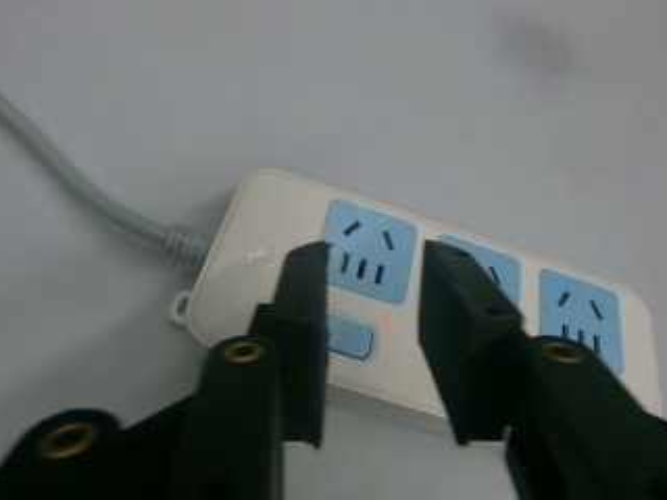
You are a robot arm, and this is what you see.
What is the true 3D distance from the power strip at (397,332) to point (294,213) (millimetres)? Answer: Approx. 54 mm.
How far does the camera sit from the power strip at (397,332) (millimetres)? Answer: Approx. 148 mm.
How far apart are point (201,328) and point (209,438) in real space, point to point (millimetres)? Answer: Approx. 87 mm.
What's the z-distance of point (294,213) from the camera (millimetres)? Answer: Approx. 160 mm.
